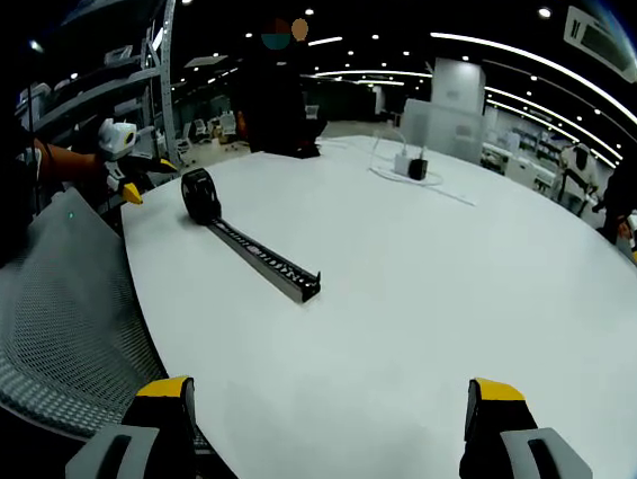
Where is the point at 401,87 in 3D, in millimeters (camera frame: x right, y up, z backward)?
(1781, 3490, -4362)

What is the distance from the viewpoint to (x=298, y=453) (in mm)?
107

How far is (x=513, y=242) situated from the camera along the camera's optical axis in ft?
0.98

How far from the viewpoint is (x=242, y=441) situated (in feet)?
0.37

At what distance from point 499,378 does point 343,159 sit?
24.38 inches

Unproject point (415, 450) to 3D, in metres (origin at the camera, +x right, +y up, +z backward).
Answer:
(0.064, -0.139, -0.102)

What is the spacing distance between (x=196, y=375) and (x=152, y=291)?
0.451 feet

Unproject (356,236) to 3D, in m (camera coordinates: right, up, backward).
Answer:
(0.049, 0.005, -0.311)

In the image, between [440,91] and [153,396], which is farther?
[440,91]

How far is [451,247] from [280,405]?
0.917ft

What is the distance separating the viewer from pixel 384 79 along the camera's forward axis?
14.692 feet

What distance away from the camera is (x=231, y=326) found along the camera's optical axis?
0.647 ft

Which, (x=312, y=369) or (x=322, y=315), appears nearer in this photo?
(x=312, y=369)

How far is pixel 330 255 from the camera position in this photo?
279 mm

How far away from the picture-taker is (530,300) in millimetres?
199

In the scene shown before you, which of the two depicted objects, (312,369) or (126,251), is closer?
(312,369)

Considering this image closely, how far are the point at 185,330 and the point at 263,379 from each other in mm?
96

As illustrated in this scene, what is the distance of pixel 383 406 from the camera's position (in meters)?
0.13

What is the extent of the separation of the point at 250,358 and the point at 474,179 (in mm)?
689

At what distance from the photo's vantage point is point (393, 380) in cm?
15.1

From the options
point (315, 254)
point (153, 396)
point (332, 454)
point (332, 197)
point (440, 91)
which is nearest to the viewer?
point (153, 396)

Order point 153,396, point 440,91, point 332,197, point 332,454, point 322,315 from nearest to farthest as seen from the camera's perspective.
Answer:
point 153,396
point 332,454
point 322,315
point 332,197
point 440,91

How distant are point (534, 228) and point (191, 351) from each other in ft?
1.97
